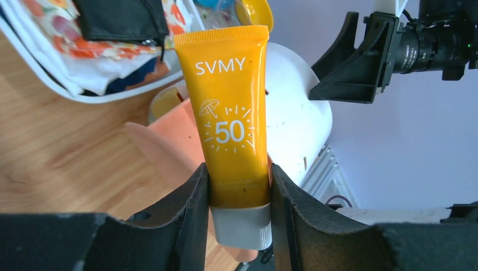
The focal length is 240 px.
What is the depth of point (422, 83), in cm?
55.7
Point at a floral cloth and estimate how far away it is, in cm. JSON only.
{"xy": [53, 13], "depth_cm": 26.0}
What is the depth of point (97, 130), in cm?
38.5
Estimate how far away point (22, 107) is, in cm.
33.2
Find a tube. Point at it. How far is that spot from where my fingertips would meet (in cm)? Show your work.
Where the fingertips would meet: pixel (241, 166), depth ~ 14.9 cm
Tube: pixel (221, 53), depth ~ 10.0 cm
Ahead = object depth - fingertip depth = 10.0 - 14.9 = -4.9 cm
Right of the fingertips ~ -0.7 cm
Down from the fingertips ~ -5.2 cm
Total distance = sqrt(ahead**2 + right**2 + down**2) = sqrt((-4.9)**2 + (-0.7)**2 + (-5.2)**2) = 7.2 cm
